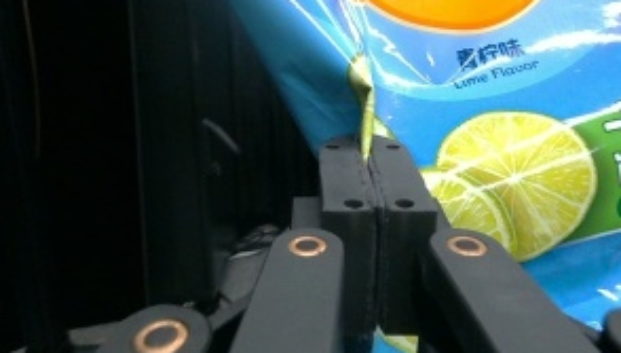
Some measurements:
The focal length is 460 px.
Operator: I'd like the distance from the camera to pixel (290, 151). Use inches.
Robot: 82.8 in from the camera.
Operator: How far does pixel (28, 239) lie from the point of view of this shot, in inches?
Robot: 39.6 in from the camera.
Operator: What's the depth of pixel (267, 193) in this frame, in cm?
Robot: The depth is 214.1 cm.
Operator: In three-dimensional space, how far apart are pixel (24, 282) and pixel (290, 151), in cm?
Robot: Roughly 124.6 cm in a straight line.
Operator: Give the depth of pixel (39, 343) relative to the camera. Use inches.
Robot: The depth is 44.1 in.
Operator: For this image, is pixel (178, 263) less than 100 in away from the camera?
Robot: Yes
